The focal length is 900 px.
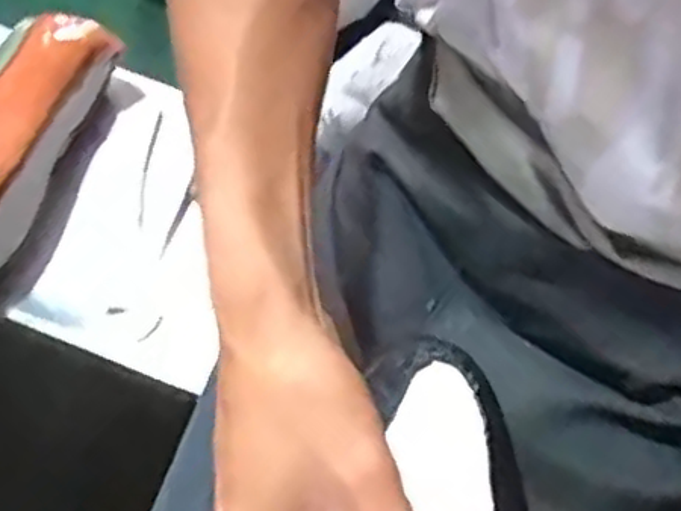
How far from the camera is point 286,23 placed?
1.294 feet

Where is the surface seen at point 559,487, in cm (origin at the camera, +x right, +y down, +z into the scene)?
(10.9, 11.6, 45.5)

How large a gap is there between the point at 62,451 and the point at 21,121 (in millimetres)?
855

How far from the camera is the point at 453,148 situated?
509 millimetres

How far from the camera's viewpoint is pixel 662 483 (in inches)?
17.82

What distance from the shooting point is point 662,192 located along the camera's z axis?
365mm

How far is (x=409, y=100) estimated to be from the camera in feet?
1.70

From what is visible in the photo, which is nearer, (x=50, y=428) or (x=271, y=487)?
(x=271, y=487)

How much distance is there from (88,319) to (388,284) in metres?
0.28

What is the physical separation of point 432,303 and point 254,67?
6.89 inches

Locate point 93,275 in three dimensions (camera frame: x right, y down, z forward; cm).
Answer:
(-19.0, 1.5, 68.9)

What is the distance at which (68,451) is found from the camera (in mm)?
1372

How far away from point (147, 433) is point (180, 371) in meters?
0.78

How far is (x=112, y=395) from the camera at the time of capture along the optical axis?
4.728 feet

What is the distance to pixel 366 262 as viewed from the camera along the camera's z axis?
1.638 feet

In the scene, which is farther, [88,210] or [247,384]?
[88,210]

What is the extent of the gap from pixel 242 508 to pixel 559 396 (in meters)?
0.19

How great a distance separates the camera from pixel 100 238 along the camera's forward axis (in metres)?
0.70

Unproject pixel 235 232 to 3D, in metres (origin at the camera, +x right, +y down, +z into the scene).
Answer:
(-0.041, -0.009, 0.349)

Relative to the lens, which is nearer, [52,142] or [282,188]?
[282,188]

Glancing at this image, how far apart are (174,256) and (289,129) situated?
0.32 meters

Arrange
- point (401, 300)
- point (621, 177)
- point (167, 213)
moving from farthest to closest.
1. point (167, 213)
2. point (401, 300)
3. point (621, 177)

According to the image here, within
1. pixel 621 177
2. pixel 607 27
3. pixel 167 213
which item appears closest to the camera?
pixel 607 27
